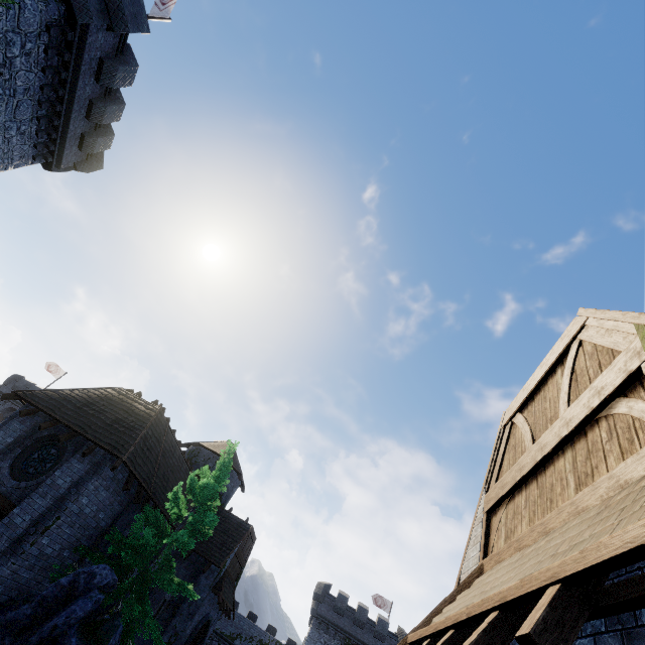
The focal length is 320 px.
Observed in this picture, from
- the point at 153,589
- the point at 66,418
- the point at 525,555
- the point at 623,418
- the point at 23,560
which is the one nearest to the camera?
the point at 623,418

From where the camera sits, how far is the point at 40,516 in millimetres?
11680

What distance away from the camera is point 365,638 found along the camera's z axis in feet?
120

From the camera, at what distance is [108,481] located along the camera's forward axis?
43.8 feet

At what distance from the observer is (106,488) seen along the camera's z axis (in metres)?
13.4

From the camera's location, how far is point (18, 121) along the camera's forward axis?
1577 cm

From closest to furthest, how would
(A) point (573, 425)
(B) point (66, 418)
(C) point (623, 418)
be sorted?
(C) point (623, 418) → (A) point (573, 425) → (B) point (66, 418)

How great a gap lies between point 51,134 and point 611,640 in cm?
2587

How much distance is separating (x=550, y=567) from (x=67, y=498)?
15.8 meters

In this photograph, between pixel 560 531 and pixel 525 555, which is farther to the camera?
pixel 525 555

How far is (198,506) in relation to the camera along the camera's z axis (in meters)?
15.4

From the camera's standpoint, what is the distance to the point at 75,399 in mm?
15758

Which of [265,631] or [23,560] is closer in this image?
[23,560]

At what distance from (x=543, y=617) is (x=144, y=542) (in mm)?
15310

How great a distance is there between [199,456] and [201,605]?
9.56 metres

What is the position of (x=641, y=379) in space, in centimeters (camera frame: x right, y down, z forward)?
(343, 61, 347)

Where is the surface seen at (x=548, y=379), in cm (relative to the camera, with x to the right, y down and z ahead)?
(402, 101, 573)

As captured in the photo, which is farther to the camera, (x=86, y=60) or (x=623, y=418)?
(x=86, y=60)

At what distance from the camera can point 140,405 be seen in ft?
55.4

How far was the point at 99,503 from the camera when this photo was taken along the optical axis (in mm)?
13273

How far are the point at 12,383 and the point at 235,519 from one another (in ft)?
148

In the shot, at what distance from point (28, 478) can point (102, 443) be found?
9.61 feet

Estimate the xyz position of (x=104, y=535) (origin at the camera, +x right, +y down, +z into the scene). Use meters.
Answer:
(-9.43, 9.22, 13.95)
